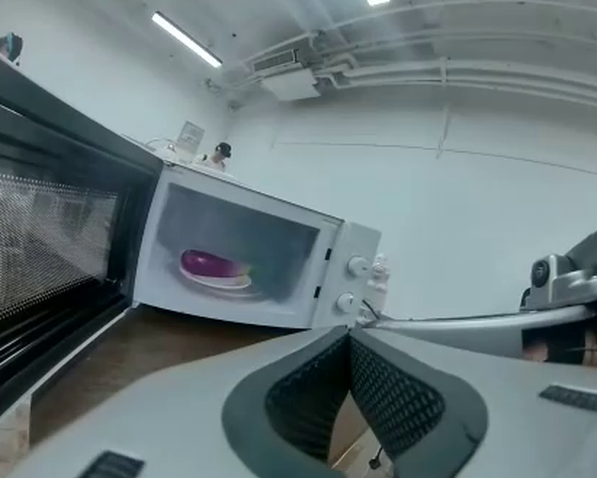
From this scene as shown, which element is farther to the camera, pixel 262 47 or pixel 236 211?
pixel 262 47

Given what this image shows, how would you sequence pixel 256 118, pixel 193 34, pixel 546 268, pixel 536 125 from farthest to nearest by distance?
pixel 256 118 → pixel 193 34 → pixel 536 125 → pixel 546 268

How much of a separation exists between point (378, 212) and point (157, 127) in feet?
13.02

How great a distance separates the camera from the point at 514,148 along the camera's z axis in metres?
1.32

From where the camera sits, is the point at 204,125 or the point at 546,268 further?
the point at 204,125

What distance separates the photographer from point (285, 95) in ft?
10.14

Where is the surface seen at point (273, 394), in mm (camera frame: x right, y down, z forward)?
(-10, 48, 63)

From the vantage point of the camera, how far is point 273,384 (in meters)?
0.06

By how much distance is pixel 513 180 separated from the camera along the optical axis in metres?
1.33

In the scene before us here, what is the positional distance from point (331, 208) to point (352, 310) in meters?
2.15

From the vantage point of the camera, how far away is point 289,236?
42.8 cm

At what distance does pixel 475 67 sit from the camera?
1161mm

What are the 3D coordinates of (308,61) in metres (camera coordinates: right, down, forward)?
(0.019, -2.313, 2.371)

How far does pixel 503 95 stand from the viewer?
1384 mm

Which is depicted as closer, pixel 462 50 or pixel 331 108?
pixel 462 50

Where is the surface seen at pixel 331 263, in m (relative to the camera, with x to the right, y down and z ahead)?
(0.064, 0.049, 0.426)

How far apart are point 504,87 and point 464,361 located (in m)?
2.50

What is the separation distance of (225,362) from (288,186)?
9.809 ft

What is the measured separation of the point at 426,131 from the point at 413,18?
52.82 inches

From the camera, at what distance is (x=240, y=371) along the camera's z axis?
0.237 ft

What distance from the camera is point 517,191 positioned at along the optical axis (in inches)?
51.12

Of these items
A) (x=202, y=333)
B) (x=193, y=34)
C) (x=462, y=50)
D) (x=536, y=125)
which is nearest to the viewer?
(x=202, y=333)

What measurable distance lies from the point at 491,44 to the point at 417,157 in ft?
5.32
